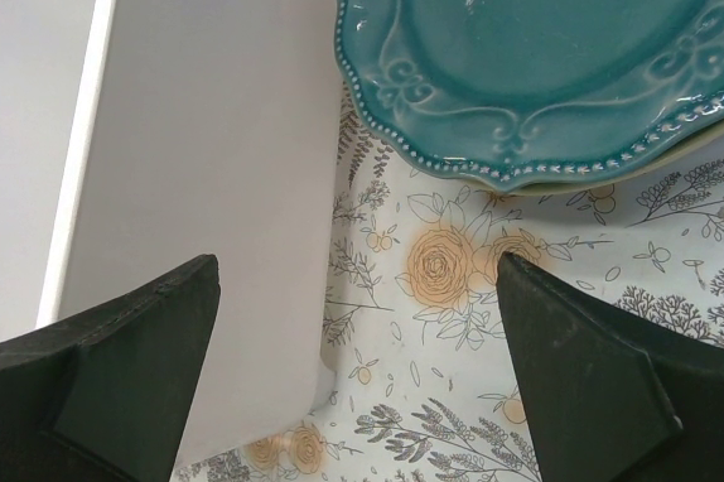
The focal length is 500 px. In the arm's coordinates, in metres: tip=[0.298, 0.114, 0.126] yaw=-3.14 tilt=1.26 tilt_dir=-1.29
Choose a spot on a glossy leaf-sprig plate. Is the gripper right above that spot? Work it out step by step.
Glossy leaf-sprig plate: pixel (540, 38)
Going straight down, the gripper lands at: (515, 294)
Error right in the image: about 0.043 m
Error up in the image: about 0.091 m
Image right, in the arm's axes = (cos(yaw), sin(yaw)) = (cos(-3.14), sin(-3.14)) = (-1.000, -0.002)
Image up, in the arm's axes = (-sin(yaw), cos(yaw)) = (0.002, -1.000)
Move = error right * image right + error up * image up = 0.043 * (-1.000, -0.002) + 0.091 * (0.002, -1.000) = (-0.043, -0.091) m
Goal = tip + move = (0.298, 0.114) + (-0.043, -0.091) = (0.255, 0.023) m
Length of the move = sqrt((-0.043)^2 + (-0.091)^2) = 0.101 m
Lined up (within 0.02 m)? 0.101 >= 0.02, so no
